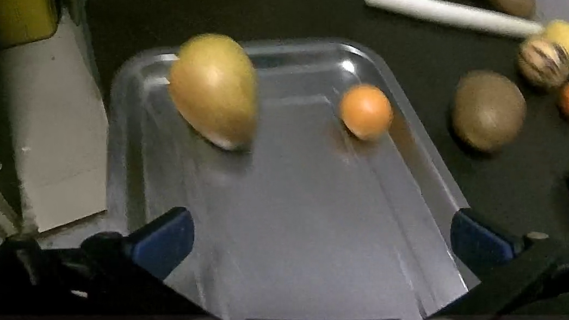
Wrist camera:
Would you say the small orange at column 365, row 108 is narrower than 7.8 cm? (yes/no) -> Yes.
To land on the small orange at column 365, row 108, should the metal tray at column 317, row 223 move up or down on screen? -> up
